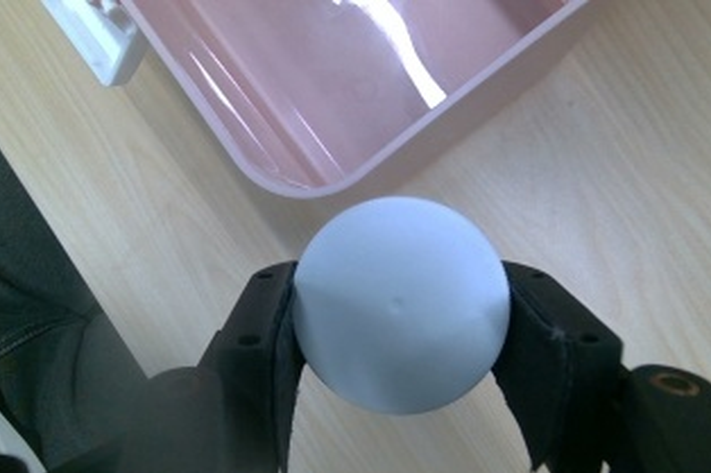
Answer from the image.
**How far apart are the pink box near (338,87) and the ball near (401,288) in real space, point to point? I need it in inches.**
8.1 in

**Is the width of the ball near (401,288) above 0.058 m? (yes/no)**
no

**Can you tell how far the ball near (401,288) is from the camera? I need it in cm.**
8.8 cm

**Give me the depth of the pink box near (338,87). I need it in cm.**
26.5 cm

